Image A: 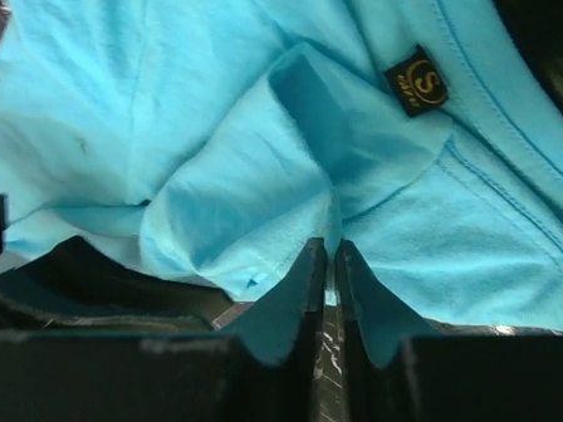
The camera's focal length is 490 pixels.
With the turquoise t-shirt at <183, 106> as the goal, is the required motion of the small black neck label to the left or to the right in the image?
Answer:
left
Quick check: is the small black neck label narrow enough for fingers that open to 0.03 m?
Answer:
yes
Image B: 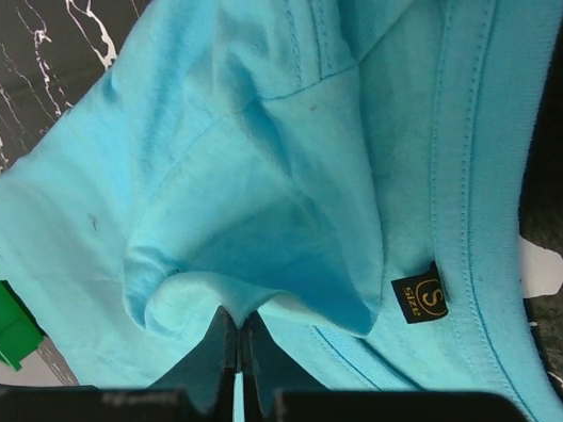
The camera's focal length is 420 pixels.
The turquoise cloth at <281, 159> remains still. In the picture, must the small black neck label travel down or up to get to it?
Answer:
up
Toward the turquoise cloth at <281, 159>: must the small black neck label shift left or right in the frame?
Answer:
left
